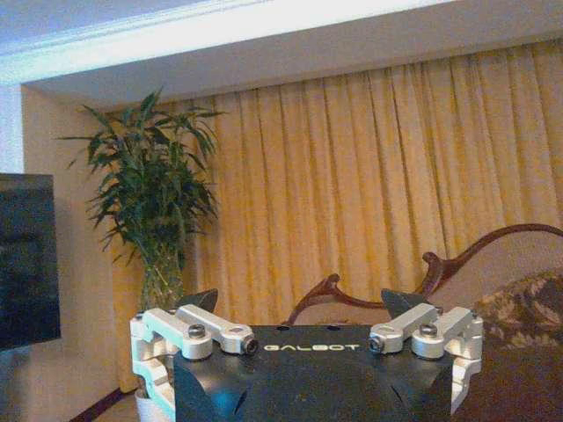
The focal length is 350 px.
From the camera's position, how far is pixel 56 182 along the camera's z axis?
93.60 inches

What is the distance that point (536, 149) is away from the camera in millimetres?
2416

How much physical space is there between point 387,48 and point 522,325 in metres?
1.793

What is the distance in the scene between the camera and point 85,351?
8.058 feet

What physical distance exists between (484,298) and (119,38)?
2520mm

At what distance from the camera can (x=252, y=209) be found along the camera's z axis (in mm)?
2693

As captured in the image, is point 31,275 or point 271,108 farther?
point 271,108

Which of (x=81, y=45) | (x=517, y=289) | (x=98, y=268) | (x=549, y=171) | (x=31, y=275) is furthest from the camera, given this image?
(x=98, y=268)

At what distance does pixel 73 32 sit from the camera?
2.082m

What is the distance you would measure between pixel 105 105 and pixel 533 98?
3191mm

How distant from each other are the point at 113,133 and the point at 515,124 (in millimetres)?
2719

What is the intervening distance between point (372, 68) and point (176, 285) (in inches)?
81.16

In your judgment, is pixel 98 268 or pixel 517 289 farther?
pixel 98 268

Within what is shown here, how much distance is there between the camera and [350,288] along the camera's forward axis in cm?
253.2

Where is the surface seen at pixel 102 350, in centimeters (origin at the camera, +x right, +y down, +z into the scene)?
(-137.9, 102.7, 261.4)

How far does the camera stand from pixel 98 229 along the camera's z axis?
267.2 cm

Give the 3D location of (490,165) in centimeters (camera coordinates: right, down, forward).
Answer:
(146.9, -35.5, 244.5)

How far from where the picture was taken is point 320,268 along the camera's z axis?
2.575 metres

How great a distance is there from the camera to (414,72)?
256.5 centimetres

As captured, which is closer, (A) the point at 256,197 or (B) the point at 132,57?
(B) the point at 132,57

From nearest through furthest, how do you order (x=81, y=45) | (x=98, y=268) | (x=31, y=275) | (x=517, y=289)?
(x=517, y=289)
(x=31, y=275)
(x=81, y=45)
(x=98, y=268)

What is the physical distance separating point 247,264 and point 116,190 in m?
1.107

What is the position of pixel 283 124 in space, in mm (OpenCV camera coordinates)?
(1, -712, 2703)
